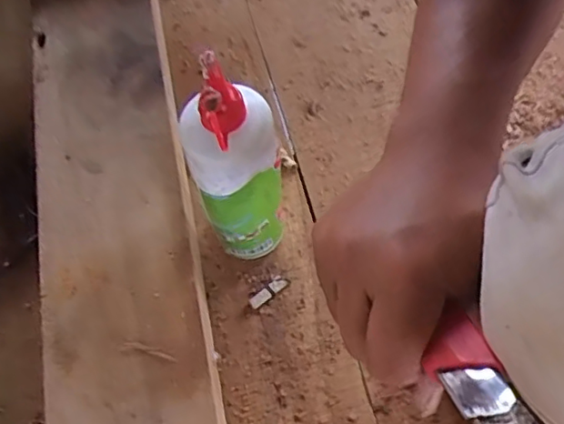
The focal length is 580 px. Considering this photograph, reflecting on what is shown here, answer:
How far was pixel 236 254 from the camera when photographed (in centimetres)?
54.0

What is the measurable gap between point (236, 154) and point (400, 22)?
369 millimetres

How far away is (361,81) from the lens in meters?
0.639

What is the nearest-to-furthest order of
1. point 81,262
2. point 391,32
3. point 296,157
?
point 81,262, point 296,157, point 391,32

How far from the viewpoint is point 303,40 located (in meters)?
0.651

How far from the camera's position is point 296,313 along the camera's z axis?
20.74 inches

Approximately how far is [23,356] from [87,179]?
0.174 metres

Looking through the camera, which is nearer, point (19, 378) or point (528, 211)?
point (528, 211)

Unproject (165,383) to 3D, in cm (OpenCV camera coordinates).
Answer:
(-8.5, 12.5, 42.4)

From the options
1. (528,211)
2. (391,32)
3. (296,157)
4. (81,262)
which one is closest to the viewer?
(528,211)

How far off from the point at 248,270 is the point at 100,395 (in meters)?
0.175

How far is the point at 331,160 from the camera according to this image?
1.962 ft

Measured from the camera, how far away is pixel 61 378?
42.8 centimetres

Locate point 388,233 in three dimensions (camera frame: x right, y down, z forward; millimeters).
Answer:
(44, 9, 241)

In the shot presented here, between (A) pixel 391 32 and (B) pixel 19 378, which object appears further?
(A) pixel 391 32

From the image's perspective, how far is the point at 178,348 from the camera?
43.4cm

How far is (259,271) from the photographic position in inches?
21.32

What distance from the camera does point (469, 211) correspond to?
25.1cm

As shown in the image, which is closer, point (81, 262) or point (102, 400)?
point (102, 400)

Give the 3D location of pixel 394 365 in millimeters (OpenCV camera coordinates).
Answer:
(45, 62, 234)

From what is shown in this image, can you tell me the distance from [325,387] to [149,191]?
22.4 centimetres

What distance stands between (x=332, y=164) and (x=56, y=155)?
263 mm

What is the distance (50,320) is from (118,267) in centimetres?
6.4
